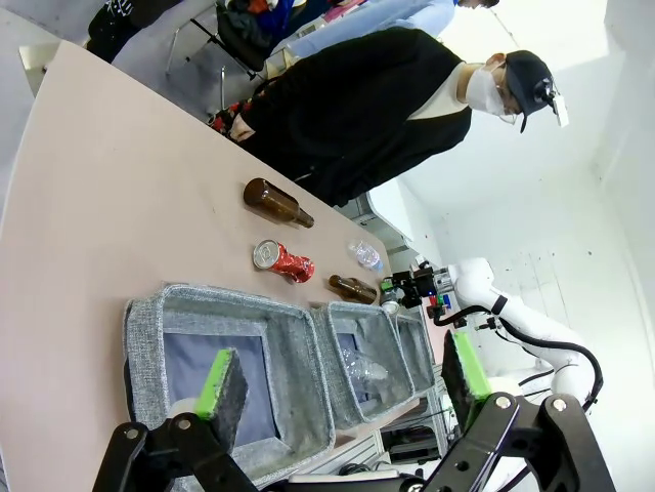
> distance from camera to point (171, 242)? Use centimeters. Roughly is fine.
47 centimeters
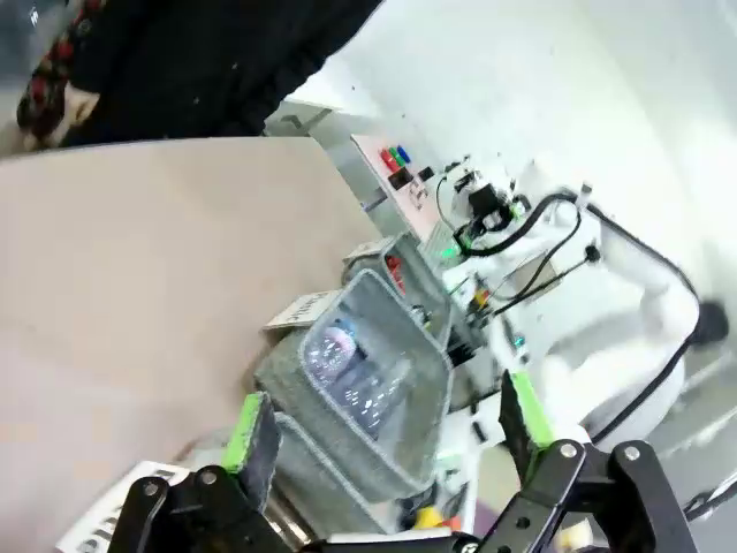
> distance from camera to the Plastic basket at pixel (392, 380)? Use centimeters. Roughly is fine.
67 centimeters
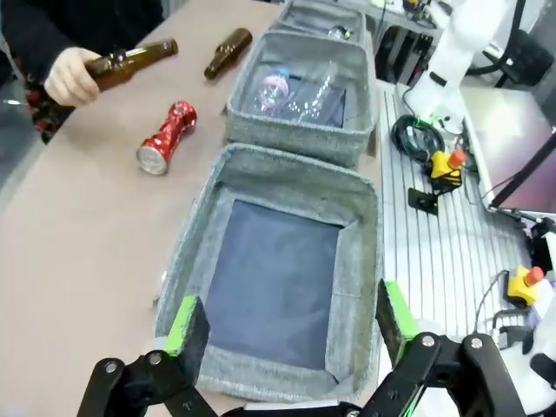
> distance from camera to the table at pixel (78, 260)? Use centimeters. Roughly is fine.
36 centimeters
